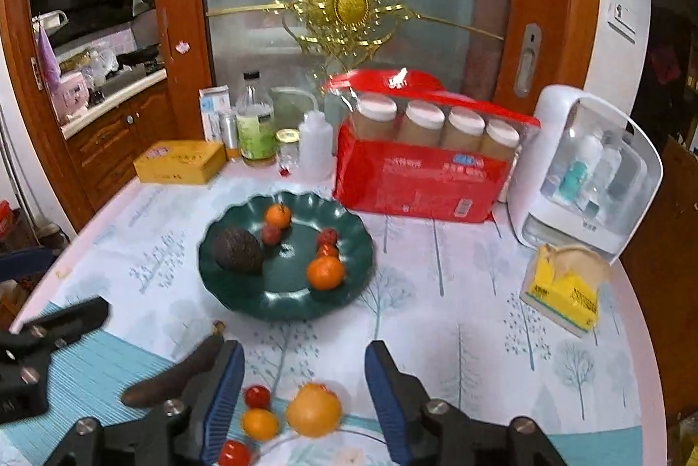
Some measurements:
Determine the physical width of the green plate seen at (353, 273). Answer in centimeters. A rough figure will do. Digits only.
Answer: 24
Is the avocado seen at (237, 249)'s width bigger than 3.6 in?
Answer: No
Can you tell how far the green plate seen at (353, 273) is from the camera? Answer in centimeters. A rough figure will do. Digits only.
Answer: 39
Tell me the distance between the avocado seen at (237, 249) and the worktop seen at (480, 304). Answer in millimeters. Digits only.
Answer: 331
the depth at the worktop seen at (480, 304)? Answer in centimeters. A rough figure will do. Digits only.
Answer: 37
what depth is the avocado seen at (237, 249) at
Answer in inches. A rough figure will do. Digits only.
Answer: 15
